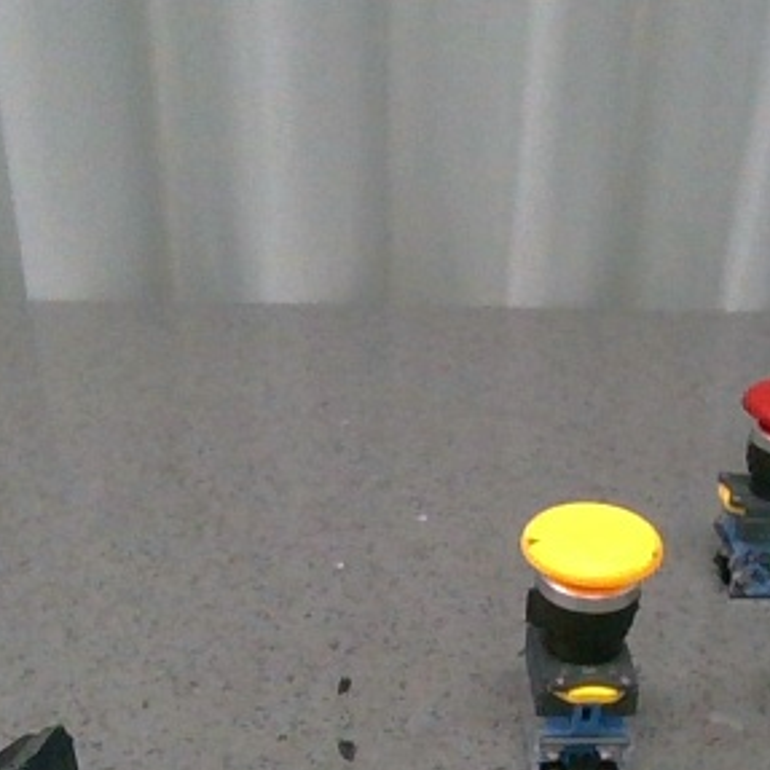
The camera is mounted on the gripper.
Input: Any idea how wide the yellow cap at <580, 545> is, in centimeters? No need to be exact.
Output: 4 centimeters
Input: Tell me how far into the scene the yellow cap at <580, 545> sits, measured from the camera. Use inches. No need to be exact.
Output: 11 inches
